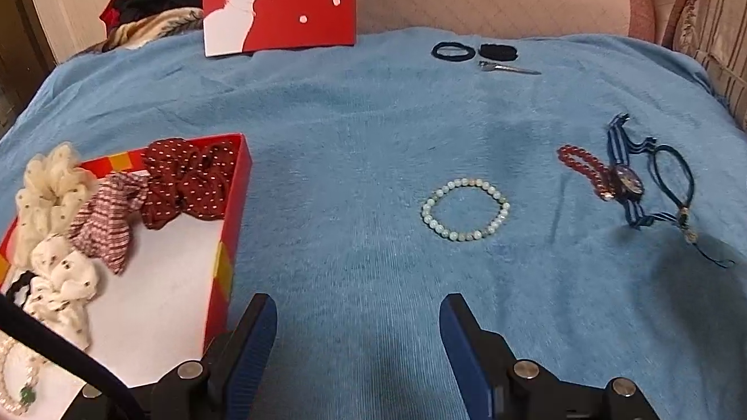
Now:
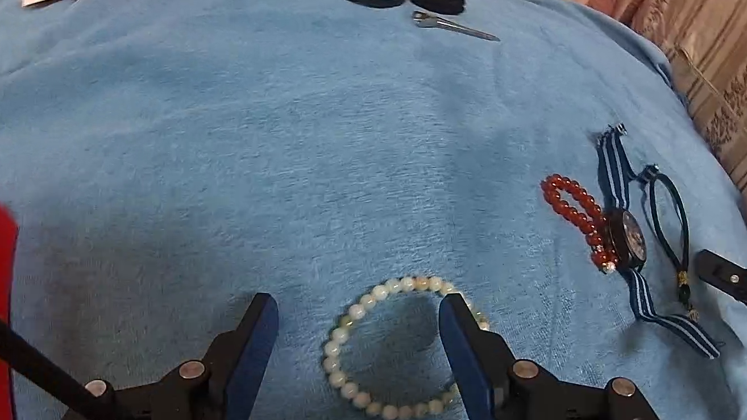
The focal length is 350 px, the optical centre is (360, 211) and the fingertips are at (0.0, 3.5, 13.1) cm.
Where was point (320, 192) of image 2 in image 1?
[421, 146]
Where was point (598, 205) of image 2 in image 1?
[602, 163]
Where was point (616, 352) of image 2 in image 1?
[611, 240]
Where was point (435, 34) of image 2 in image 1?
[493, 74]
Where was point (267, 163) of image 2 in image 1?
[395, 136]
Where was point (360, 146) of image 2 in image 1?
[442, 127]
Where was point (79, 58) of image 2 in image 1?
[276, 88]
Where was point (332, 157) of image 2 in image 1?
[427, 132]
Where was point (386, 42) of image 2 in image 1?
[460, 81]
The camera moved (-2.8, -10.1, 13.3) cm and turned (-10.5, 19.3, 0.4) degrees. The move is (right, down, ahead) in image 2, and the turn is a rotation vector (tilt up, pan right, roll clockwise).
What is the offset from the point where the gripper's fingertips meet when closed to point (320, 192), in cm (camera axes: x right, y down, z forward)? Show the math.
In image 1: (421, 146)
Lens distortion: small
With the camera's turn undone = (421, 146) rotated by (10.5, -19.3, -0.4) degrees = (301, 76)
Parallax in y = 76 - 192 = -116 px
Pixels from centre = 76 - 211 = -135 px
Depth = (focal length × move down - pixels from centre × move ahead) / parallax = (350 × (-10.1) - (-135) × 13.3) / (-116) = (-3535 - (-1795.5)) / (-116) = -1739.5 / (-116) = 15.0 cm
Right of the camera = (x - centre x) × depth / focal length = (320 - 360) × 15.0 / 350 = -1.7 cm
Down from the camera = (y - centre y) × depth / focal length = (192 - 211) × 15.0 / 350 = -0.8 cm
Offset = (right, down, depth) - fingertips = (-1.7, -0.8, 15.0) - (0.0, 3.5, 13.1) = (-1.7, -4.3, 1.9) cm
Between the fingers? no
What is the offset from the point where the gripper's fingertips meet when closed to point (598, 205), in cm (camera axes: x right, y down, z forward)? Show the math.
In image 1: (602, 163)
Lens distortion: too large to triangulate
Estimated depth ≈ 19.4 cm
Right of the camera ≈ 15.9 cm
Down from the camera ≈ -0.4 cm
Offset = (right, down, depth) - fingertips = (15.9, -0.4, 19.4) - (0.0, 3.5, 13.1) = (15.9, -3.9, 6.3) cm
Between the fingers? no
